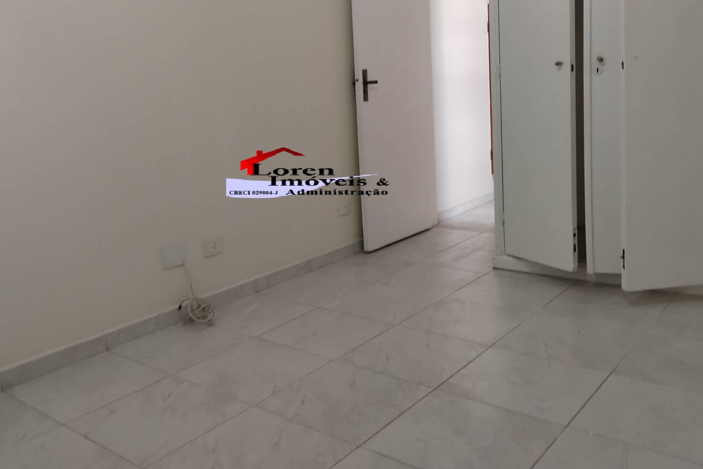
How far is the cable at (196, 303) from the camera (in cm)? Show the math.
Endpoints: (181, 265), (214, 317)
True size ≈ 29.2 cm
Apparent size = √((214 − 181)² + (317 − 265)²) = 62 px
Focal length ≈ 640 px
Depth = focal length × true size ÷ apparent size = 640 × 29.2 ÷ 62 = 301.4 cm
